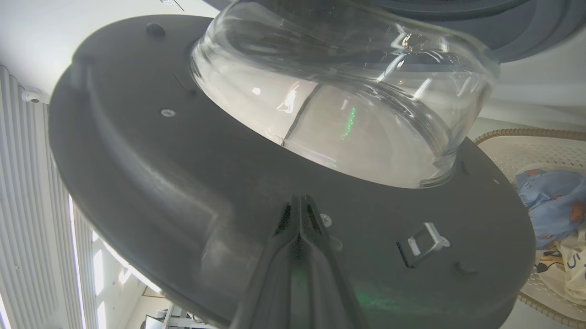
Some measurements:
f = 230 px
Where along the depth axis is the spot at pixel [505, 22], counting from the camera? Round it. About 0.23 m from the camera.
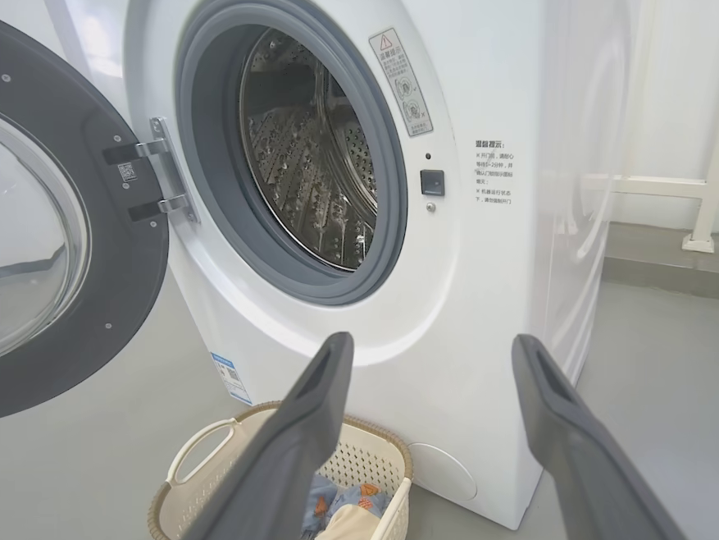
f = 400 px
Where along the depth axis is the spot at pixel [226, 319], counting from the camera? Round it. About 0.67 m from the camera.
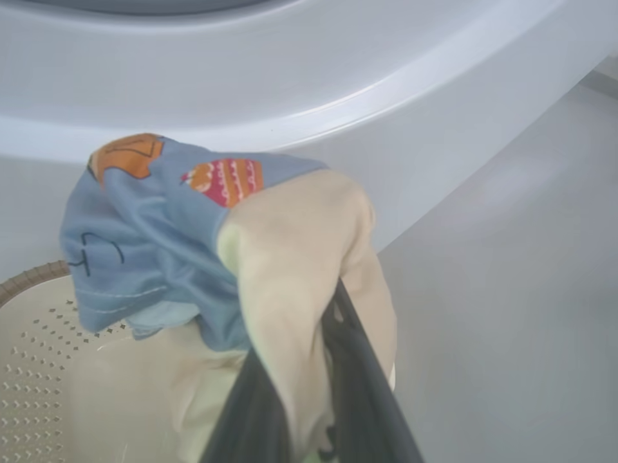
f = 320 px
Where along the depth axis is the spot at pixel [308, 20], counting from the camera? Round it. About 0.16 m from the camera.
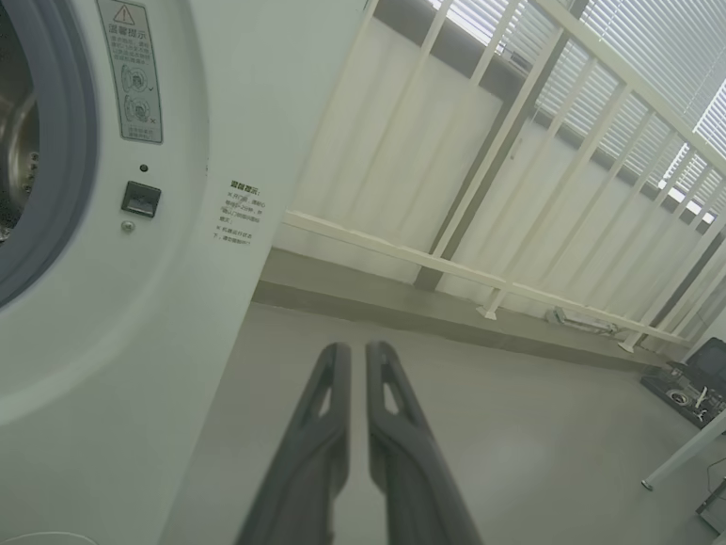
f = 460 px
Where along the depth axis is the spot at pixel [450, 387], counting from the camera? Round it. About 1.32 m from the camera.
